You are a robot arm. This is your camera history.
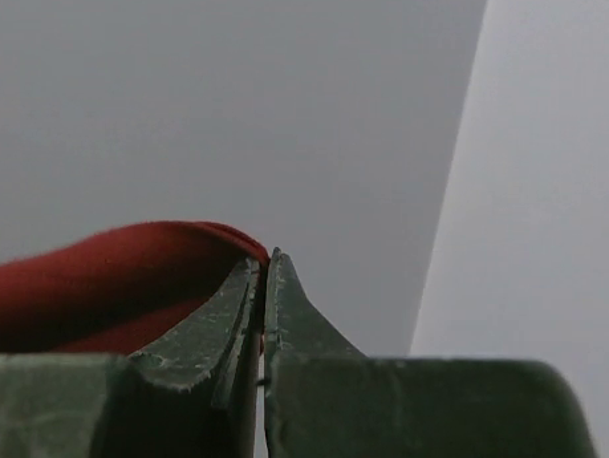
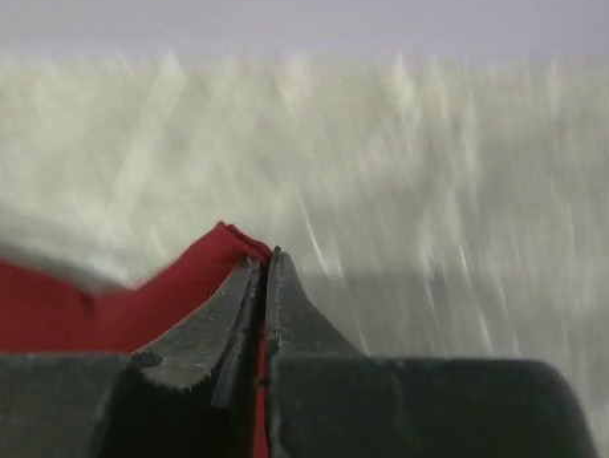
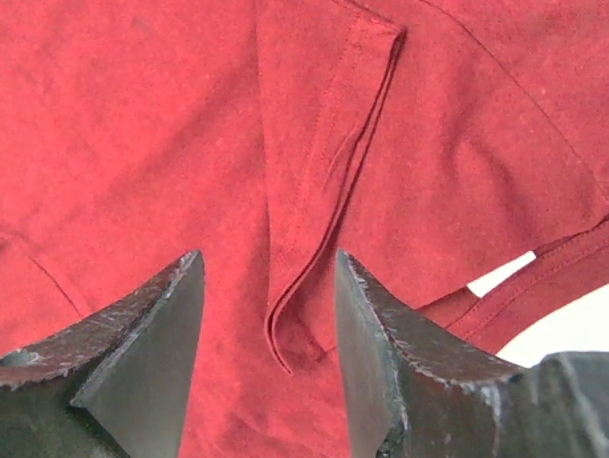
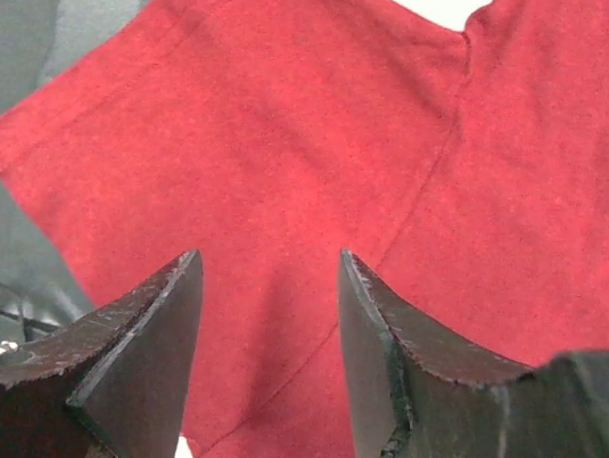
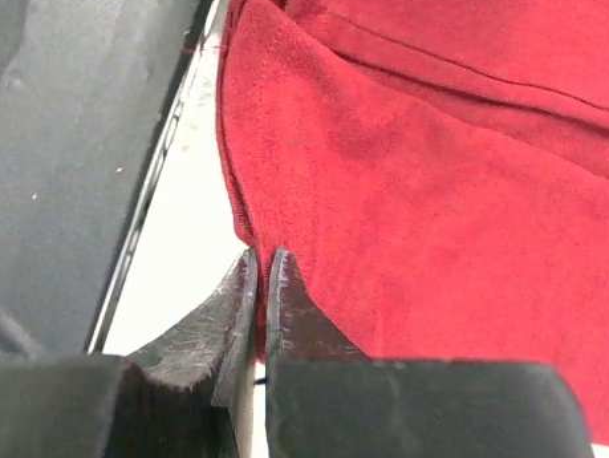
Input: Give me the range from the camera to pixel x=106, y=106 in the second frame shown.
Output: 36.2 centimeters
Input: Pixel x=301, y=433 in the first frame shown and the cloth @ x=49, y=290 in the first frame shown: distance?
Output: 12.4 centimeters
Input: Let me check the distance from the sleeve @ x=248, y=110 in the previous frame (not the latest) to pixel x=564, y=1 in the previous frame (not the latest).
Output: 12.8 centimeters
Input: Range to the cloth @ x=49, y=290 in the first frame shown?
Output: 13.6 centimeters
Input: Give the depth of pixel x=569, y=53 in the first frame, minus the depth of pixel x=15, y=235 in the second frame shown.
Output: 17.7 centimeters
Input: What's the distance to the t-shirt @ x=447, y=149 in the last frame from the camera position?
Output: 21.5 centimeters
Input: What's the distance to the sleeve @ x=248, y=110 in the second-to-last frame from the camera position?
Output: 20.7 centimeters
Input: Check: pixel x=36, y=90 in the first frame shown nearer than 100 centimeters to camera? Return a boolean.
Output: True
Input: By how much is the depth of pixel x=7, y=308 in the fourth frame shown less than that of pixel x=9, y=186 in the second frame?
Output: 11.5 centimeters
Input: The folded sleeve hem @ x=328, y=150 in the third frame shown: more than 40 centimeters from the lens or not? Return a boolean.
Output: False
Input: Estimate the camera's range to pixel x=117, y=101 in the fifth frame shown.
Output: 20.9 centimeters
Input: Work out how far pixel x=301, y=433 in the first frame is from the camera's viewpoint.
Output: 3.2 centimeters
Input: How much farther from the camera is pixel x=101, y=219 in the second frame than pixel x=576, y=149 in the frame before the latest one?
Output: 14.5 centimeters
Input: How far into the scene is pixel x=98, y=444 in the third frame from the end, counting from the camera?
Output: 7.0 centimeters
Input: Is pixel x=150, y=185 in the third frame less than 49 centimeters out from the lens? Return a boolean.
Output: True
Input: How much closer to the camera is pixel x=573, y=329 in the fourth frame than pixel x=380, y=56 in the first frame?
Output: 45.0 centimeters
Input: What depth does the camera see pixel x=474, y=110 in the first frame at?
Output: 70.6 centimeters
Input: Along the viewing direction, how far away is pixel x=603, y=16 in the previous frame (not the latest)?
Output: 19.6 centimeters
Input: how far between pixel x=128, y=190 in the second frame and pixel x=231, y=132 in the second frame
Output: 8.2 centimeters
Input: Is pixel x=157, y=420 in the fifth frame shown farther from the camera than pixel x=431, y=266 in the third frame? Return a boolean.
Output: False
